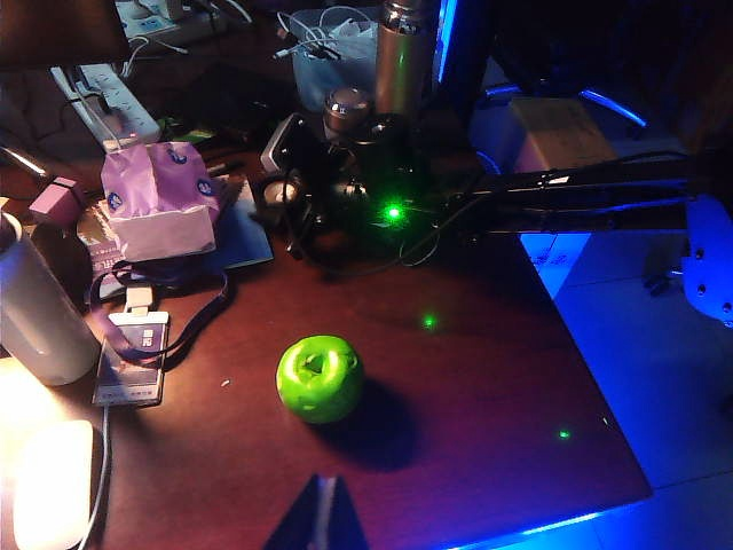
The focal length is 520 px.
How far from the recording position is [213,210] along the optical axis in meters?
0.597

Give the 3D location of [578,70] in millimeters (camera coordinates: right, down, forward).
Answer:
(766, -778, 1975)

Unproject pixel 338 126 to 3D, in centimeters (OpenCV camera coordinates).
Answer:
(-5.3, -21.1, 73.2)

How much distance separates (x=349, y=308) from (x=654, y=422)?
3.731 feet

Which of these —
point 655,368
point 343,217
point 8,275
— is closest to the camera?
point 8,275

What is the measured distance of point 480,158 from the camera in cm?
76.8

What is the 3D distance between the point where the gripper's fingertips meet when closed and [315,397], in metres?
0.371

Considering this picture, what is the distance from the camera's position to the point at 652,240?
1.781 m

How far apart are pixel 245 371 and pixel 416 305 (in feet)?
0.666

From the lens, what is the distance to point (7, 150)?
682 millimetres

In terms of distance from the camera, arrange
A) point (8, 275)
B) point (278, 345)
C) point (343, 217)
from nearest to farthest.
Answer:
point (8, 275)
point (278, 345)
point (343, 217)

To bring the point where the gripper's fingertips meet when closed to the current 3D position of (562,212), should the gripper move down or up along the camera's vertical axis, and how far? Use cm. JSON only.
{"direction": "up", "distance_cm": 9.5}

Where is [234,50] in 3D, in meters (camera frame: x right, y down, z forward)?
(-0.246, -0.390, 0.903)

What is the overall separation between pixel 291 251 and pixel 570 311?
3.942 ft

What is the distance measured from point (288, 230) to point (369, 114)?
0.724 ft

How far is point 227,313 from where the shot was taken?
0.578m

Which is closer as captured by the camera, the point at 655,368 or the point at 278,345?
the point at 278,345

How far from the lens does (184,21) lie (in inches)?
35.30

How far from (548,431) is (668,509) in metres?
0.970

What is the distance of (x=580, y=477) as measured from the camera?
494mm

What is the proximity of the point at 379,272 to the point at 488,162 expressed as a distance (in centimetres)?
28.4

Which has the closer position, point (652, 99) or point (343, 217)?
point (343, 217)

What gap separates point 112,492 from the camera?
459mm

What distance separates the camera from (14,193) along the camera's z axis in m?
0.663

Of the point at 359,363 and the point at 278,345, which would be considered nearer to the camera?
the point at 359,363

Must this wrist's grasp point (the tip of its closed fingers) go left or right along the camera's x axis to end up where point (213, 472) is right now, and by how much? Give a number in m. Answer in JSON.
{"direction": "left", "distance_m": 0.138}

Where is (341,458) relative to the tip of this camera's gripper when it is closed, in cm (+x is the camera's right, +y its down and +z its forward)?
(-2.3, 13.3, 39.4)
